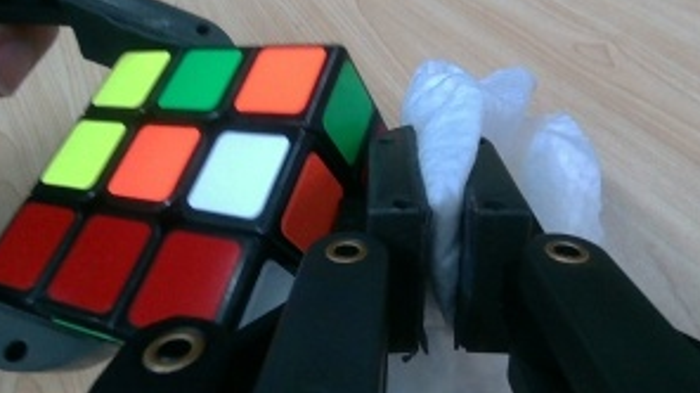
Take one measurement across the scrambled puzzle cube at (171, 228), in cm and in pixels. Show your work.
Physical span ≈ 4.6 cm
Opposite edges: (102, 332), (295, 46)
Span in the image = √((295 − 102)² + (332 − 46)²) = 345 px
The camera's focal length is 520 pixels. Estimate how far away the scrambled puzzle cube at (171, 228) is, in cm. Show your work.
Depth = focal length × physical span / span in the image = 520 × 4.6 / 345 = 6.9 cm
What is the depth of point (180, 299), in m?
0.061
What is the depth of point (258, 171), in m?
0.067
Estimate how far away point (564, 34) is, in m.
0.246
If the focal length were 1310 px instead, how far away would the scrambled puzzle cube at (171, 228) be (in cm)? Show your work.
Depth = focal length × physical span / span in the image = 1310 × 4.6 / 345 = 17.5 cm
